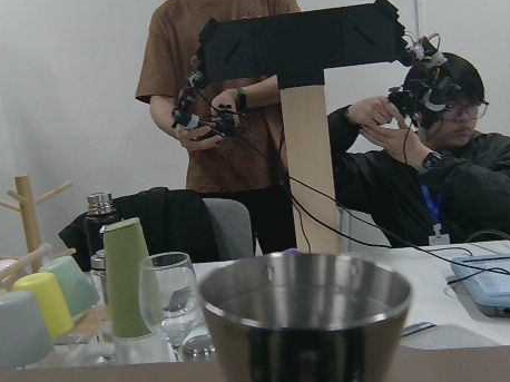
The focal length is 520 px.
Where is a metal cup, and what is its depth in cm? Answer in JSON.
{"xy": [319, 379], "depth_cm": 16.4}
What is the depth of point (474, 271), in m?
0.937
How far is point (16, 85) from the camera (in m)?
2.477
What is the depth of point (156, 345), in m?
0.694
